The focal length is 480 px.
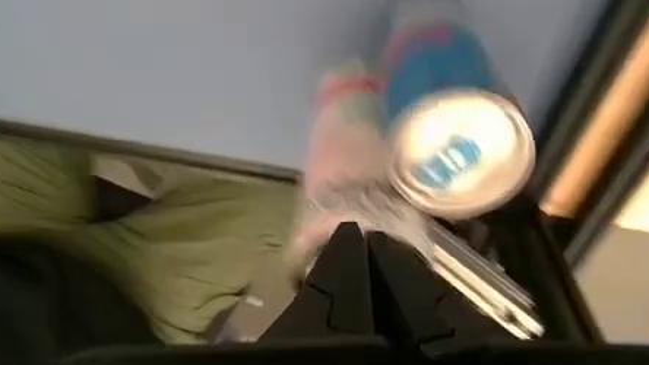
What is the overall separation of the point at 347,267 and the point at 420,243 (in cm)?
9.7

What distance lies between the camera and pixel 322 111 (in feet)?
0.820

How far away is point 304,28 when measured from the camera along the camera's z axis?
11.12 inches

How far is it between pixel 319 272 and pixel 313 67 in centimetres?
23.4

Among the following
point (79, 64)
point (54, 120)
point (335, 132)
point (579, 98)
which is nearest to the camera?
point (335, 132)

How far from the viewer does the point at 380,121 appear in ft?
0.740

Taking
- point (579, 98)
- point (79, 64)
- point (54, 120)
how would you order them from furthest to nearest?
point (54, 120) > point (79, 64) > point (579, 98)

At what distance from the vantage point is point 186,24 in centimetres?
28.8

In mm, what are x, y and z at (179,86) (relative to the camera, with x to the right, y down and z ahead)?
(-97, -64, 316)

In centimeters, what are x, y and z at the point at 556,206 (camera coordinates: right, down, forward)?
(16.5, 1.7, 33.8)

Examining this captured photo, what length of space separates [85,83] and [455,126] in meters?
0.263

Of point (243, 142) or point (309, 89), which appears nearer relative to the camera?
point (309, 89)

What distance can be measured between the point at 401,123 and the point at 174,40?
189 millimetres

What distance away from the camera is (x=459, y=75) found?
0.548 feet

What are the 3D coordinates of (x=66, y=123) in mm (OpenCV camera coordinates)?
(-187, -43, 342)

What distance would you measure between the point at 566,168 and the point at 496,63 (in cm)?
8.6

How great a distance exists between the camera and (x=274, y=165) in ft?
1.150

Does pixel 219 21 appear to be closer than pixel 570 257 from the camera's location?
Yes

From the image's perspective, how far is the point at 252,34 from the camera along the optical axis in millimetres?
288

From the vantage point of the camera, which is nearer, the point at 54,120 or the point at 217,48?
the point at 217,48

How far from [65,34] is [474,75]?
0.855ft

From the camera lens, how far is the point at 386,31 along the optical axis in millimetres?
280

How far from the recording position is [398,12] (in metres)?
0.258
